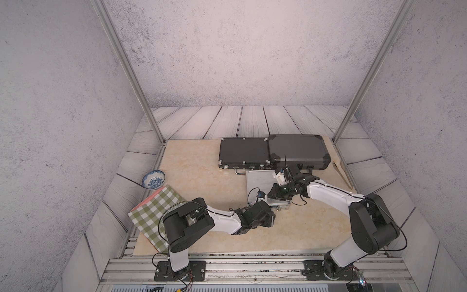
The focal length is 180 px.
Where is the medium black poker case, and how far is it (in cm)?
(240, 154), 107.8 cm
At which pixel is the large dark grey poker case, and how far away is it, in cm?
(293, 150), 109.3 cm
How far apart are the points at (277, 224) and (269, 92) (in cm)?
69.2
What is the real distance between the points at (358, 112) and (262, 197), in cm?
75.3
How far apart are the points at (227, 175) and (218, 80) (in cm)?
51.6
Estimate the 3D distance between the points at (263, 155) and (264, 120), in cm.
23.9
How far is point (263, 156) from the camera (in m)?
1.075
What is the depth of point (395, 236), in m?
0.463
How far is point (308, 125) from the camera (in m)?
1.196
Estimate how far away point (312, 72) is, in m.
0.931
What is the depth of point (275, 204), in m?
0.867
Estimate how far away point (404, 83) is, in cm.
75.0
